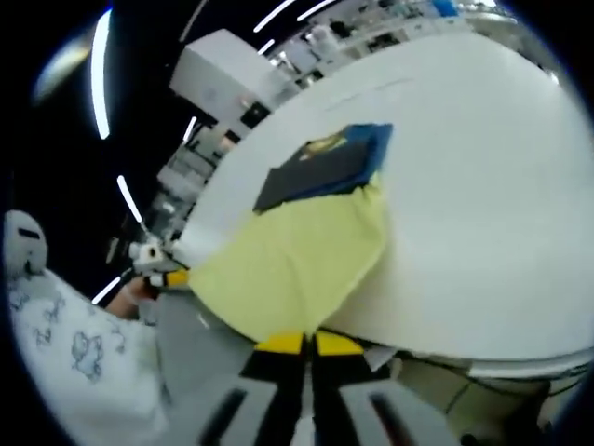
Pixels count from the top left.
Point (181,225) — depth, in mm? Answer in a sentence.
The range from the camera to point (181,225) is 4989 mm.

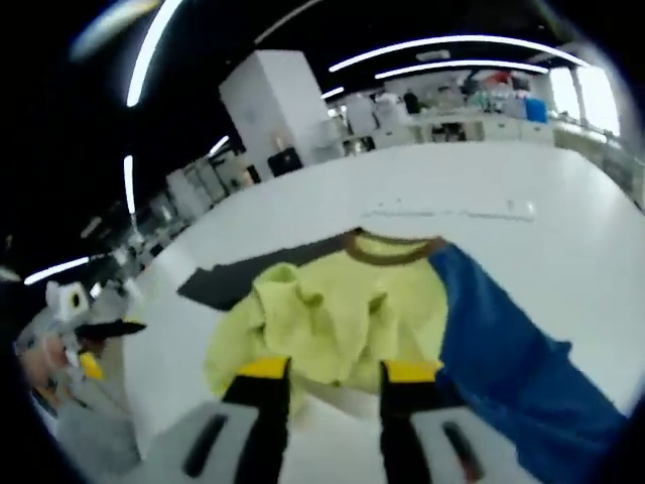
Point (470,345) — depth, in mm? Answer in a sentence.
The range from the camera to point (470,345) is 126 mm.

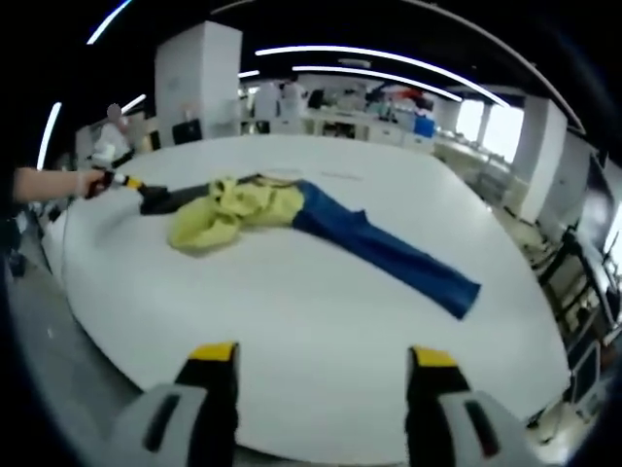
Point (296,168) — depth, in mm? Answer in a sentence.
The range from the camera to point (296,168) is 558 mm.

